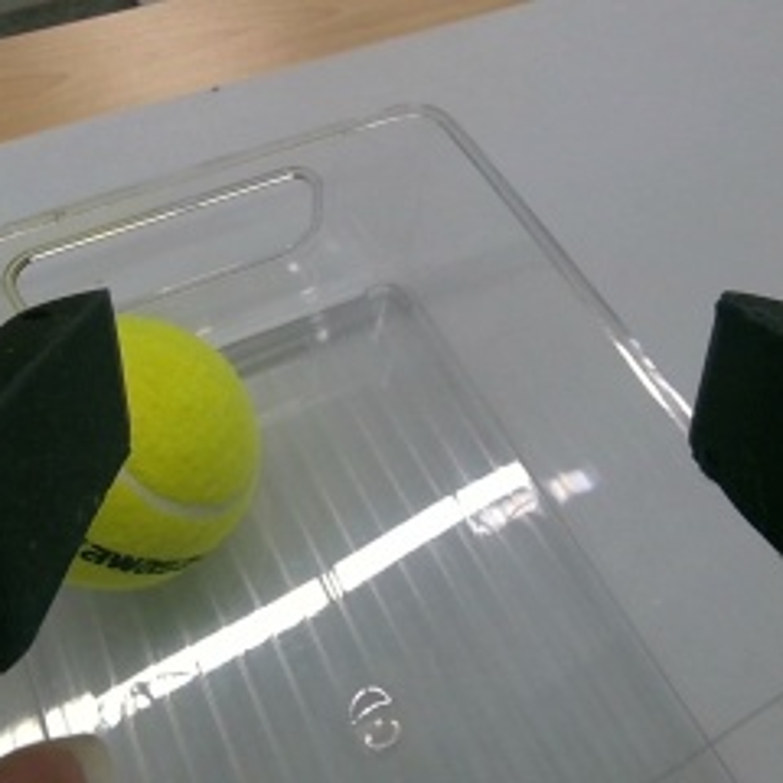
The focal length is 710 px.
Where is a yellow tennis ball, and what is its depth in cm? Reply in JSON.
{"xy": [181, 438], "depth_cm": 15.6}
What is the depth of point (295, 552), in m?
0.200
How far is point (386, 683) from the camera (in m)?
0.184
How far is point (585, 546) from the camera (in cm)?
20.9
